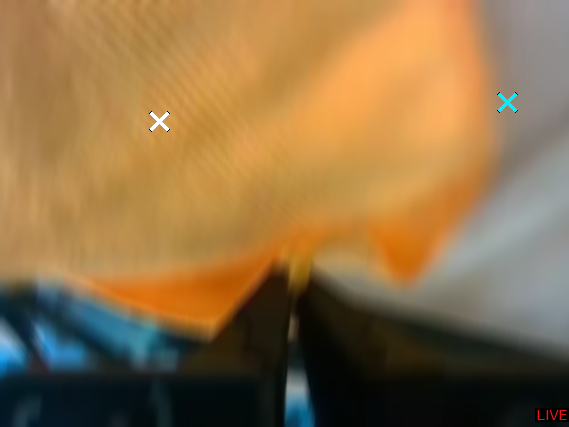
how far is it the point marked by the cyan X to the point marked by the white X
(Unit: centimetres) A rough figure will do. Roughly 9 centimetres
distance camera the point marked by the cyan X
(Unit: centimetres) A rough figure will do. Roughly 11 centimetres
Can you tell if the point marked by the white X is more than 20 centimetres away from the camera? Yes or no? No
